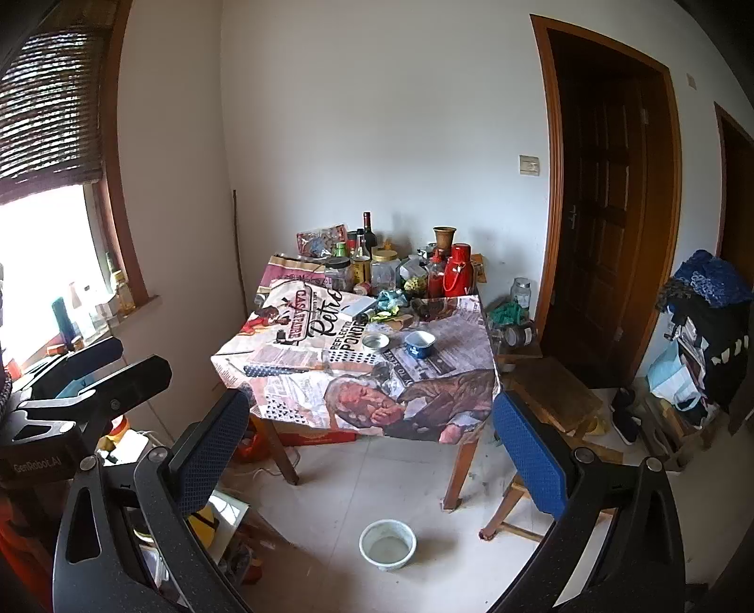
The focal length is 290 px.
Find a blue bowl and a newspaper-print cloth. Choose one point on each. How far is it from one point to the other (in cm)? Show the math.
Blue bowl: pixel (419, 343), depth ≈ 72.6 cm
Newspaper-print cloth: pixel (292, 372), depth ≈ 68.6 cm
Gap in the image plane ≈ 32.2 cm
Depth gap = 72.6 − 68.6 = 4.0 cm
Straight-line distance = √(gap in the image plane² + depth gap²) = √(32.2² + 4.0²) = 32.4 cm
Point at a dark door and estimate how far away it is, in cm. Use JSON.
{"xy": [602, 198], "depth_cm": 134.0}
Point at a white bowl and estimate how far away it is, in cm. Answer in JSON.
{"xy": [387, 544], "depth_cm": 81.1}
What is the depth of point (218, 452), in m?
0.079
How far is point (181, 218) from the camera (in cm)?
100.4
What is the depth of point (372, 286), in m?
1.048
